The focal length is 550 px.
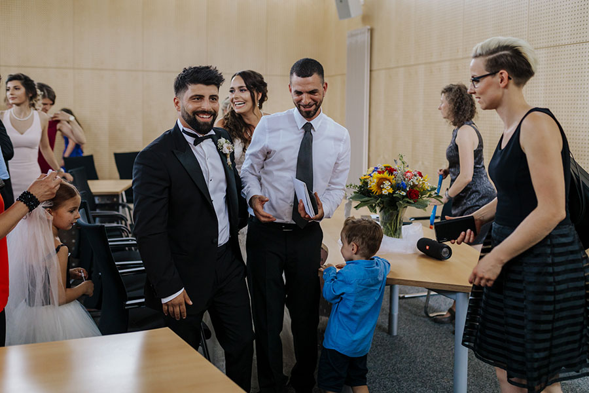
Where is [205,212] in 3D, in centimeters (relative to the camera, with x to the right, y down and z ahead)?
(-39, 7, 243)

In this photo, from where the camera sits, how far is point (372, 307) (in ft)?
9.14

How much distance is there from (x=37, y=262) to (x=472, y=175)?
122 inches

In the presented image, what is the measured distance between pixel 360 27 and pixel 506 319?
694cm

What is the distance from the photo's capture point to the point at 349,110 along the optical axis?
853 cm

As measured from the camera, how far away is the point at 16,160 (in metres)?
5.14

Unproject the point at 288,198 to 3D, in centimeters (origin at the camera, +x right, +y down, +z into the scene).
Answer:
(-3, 1, 282)

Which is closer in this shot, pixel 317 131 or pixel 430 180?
pixel 317 131

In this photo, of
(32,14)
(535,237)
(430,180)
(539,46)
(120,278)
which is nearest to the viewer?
(535,237)

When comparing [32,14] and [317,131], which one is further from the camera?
[32,14]

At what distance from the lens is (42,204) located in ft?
9.12

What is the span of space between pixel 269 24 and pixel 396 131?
3171 mm

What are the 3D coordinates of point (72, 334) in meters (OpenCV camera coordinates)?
(-1.04, 0.65, 2.60)

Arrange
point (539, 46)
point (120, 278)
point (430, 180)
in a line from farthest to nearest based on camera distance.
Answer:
point (430, 180) → point (539, 46) → point (120, 278)

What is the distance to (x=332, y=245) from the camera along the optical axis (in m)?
3.49

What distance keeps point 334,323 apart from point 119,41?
7.13 m

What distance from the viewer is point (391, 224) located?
3334 millimetres

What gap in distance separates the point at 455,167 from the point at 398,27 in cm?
366

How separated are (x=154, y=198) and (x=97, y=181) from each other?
488 centimetres

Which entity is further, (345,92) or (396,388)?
(345,92)

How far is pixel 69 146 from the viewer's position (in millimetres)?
7914

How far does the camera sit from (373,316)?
279 cm

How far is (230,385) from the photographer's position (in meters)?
1.63
